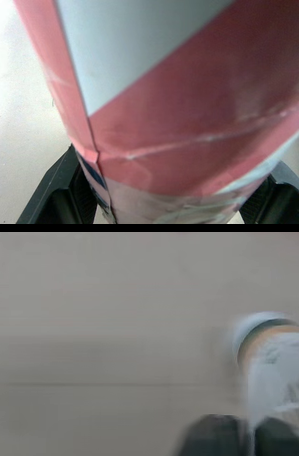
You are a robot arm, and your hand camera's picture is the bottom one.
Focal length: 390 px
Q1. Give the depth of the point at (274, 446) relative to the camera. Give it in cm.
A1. 7.4 centimetres

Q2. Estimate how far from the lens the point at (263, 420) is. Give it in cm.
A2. 9.3 centimetres

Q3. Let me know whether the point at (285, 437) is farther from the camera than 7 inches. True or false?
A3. False

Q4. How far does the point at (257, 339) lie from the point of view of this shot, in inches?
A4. 5.2 inches

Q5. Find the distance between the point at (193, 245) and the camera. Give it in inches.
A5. 9.0 inches

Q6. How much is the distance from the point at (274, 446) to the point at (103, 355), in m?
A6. 0.100 metres

